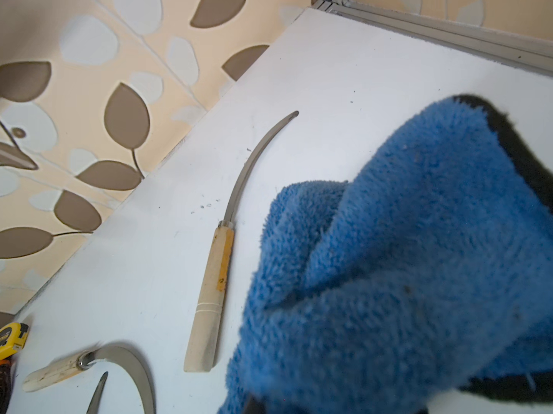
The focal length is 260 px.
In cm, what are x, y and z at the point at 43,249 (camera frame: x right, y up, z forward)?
(-48.4, -8.3, 60.5)

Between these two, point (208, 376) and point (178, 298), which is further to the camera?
point (178, 298)

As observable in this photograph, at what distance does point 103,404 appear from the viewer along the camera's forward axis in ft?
1.043

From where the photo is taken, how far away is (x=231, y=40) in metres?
0.486

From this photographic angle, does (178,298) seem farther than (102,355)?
No

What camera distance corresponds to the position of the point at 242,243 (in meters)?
0.295

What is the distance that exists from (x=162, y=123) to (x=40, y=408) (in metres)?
0.439

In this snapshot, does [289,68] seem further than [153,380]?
Yes

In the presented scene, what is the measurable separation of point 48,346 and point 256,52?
0.599m

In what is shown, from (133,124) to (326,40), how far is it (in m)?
0.383

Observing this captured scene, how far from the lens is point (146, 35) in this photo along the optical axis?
447mm

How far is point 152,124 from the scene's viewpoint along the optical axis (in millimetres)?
529

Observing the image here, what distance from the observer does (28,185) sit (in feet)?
1.726

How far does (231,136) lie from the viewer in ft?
1.386

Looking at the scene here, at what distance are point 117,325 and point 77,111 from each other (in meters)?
0.345

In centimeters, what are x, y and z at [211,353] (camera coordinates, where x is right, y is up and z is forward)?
(-5.8, -12.6, 25.2)

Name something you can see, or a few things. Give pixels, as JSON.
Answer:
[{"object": "blue rag", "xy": [427, 270]}]

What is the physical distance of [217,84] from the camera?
1.714ft
